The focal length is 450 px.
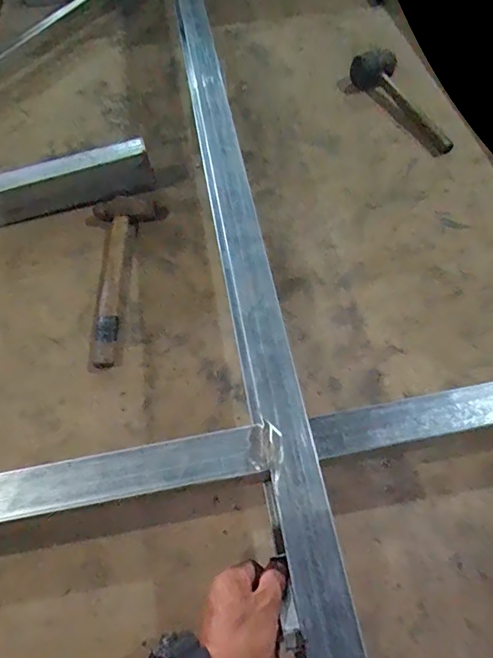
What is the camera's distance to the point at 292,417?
1.561ft

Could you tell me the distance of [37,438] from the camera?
2.173ft

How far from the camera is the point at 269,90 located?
3.606 ft

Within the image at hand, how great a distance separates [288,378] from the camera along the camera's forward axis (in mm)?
493

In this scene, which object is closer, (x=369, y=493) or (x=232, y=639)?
(x=232, y=639)

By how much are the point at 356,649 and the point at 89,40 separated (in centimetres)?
152.4

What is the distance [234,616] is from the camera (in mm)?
369

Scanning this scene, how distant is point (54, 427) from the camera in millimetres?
672

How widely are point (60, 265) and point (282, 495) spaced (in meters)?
0.624

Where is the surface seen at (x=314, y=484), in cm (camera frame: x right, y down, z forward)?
(6.7, 15.3, 44.0)

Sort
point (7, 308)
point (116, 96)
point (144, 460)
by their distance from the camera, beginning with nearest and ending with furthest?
point (144, 460) → point (7, 308) → point (116, 96)

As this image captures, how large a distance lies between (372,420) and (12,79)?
3.998ft

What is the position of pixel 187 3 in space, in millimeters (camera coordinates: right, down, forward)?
(-125, -691, 947)

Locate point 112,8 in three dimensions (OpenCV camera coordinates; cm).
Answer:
(-39.6, -94.7, 131.7)

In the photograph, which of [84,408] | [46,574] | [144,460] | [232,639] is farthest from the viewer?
[84,408]

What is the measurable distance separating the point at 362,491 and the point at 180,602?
26.8 cm

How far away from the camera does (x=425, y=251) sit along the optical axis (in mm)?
805

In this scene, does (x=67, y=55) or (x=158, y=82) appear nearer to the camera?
(x=158, y=82)

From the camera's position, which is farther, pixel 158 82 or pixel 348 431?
pixel 158 82

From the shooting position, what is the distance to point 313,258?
2.663 feet

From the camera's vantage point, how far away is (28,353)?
74.1 cm

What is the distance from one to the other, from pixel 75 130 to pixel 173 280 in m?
0.503

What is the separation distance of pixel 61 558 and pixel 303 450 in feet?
1.211
